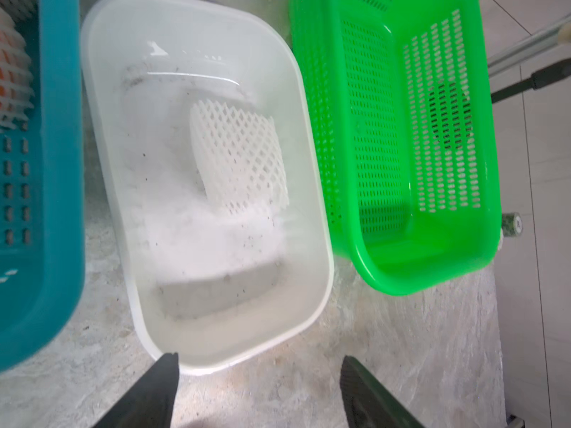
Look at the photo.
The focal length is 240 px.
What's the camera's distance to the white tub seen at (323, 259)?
Approx. 21.7 cm
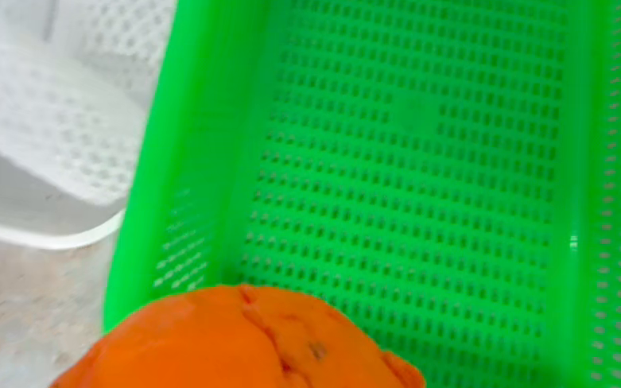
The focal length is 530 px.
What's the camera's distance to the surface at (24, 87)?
Approx. 26.3 cm
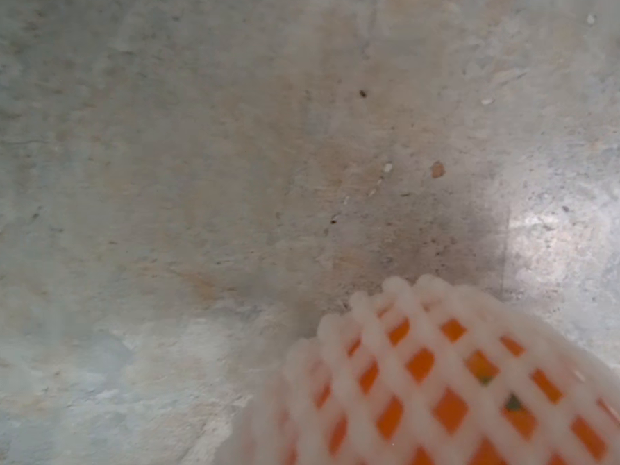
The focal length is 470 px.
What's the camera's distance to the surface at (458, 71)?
Approx. 10.0 cm
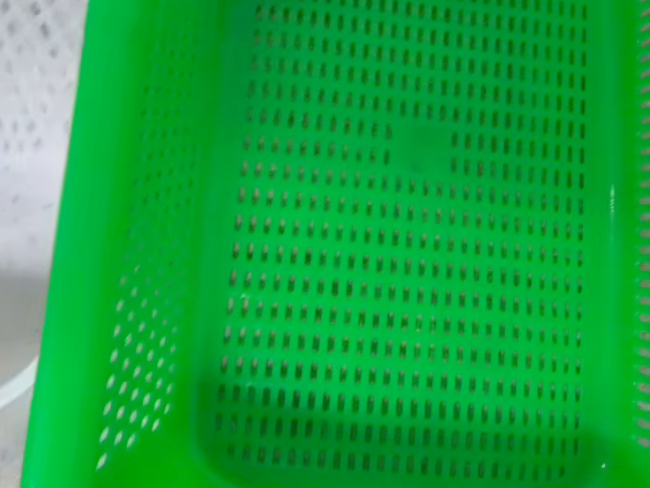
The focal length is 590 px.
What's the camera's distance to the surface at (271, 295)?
Approx. 27.2 cm
